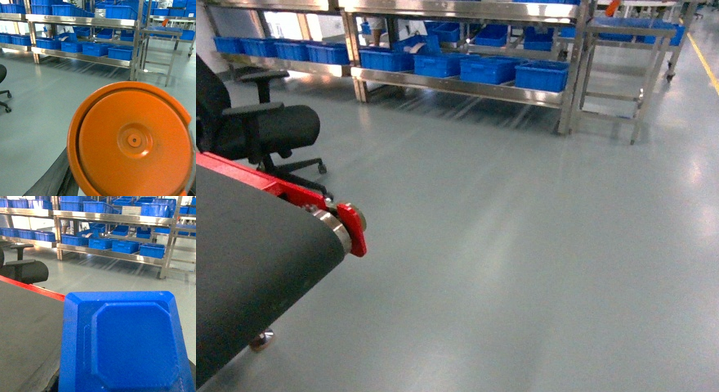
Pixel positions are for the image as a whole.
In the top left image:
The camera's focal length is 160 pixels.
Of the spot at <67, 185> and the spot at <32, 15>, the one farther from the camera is the spot at <32, 15>.
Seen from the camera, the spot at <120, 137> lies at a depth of 0.067 meters.
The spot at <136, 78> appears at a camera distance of 2.651 meters.
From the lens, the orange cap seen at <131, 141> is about 0.066 meters away.
